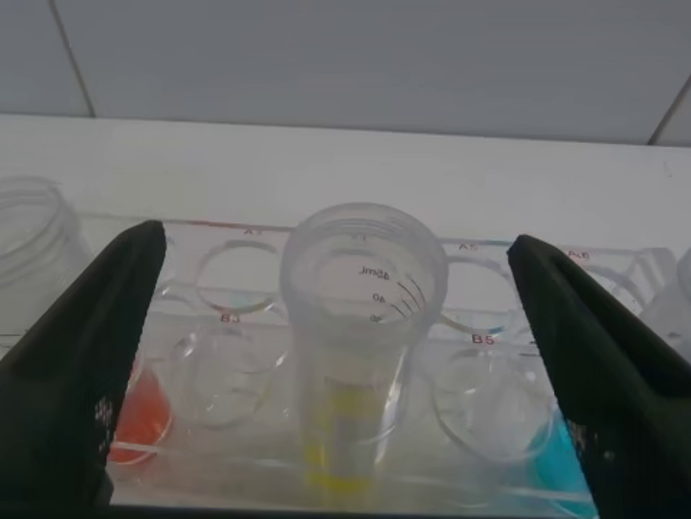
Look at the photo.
(1) What's the depth to the orange-red tube at (x=136, y=418)?
Solution: Approximately 5.5 inches
(2) What's the z-distance of the spot at pixel (x=478, y=219) from the camera?
Solution: Approximately 11.1 inches
(3) Is the spot at pixel (x=232, y=400) nearer the camera than the spot at pixel (x=91, y=153) is? True or false?
Solution: True
(4) How far from the camera would you say the spot at pixel (x=639, y=351) is?
Solution: Approximately 3.4 inches
(5) Work out how far the spot at pixel (x=446, y=426) is from the camera's viewpoint.
Solution: Approximately 7.1 inches
